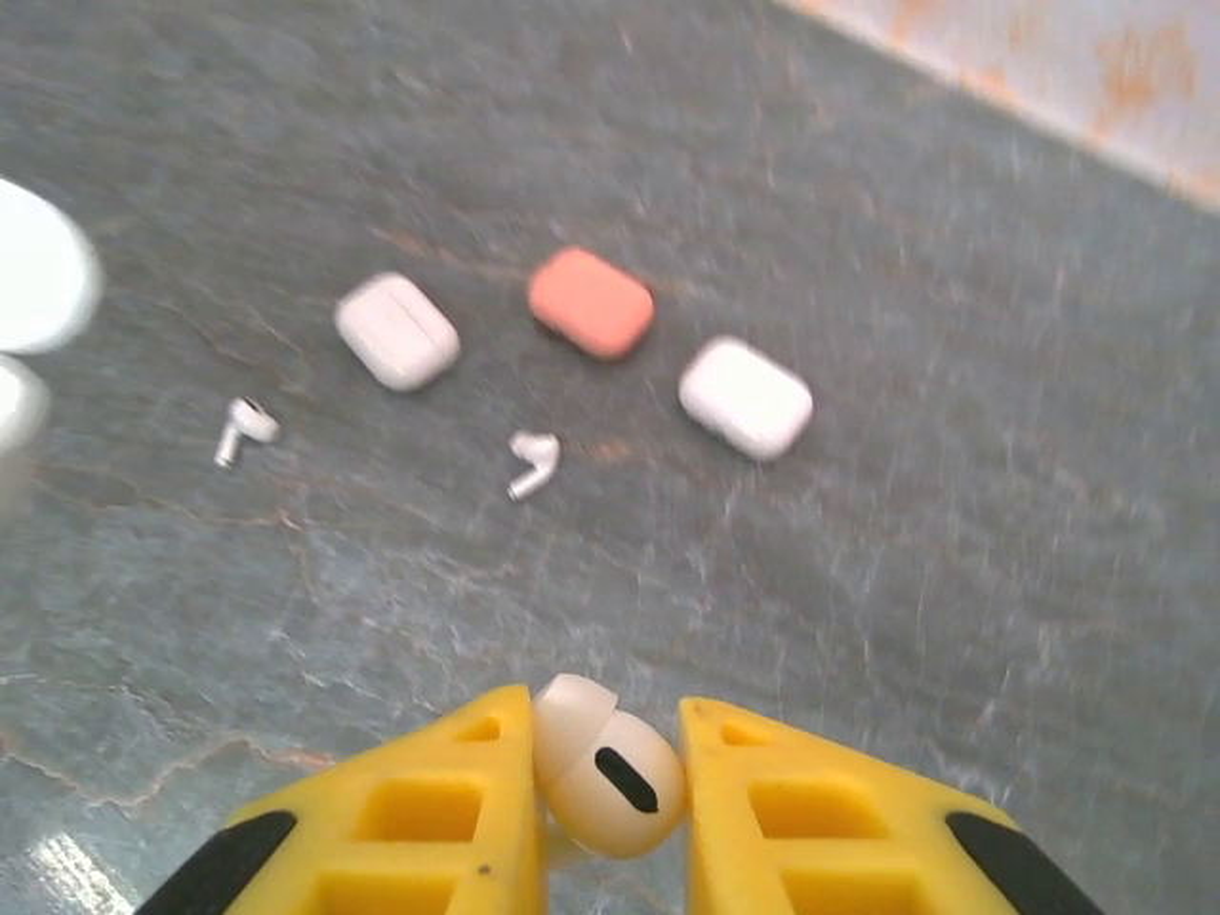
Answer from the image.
Q: Reading this photo left to right like a line of text, which comes first, the lid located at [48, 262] or the white earbud located at [536, 448]?
A: The lid
Q: If the lid swapped spots with whatever lies at the centre of the frame, would the centre item head right or left?
A: Left
Q: Scanning the photo bottom row first and moving up, which gets encountered earlier, the lid or the white earbud located at [536, 448]?
A: The white earbud
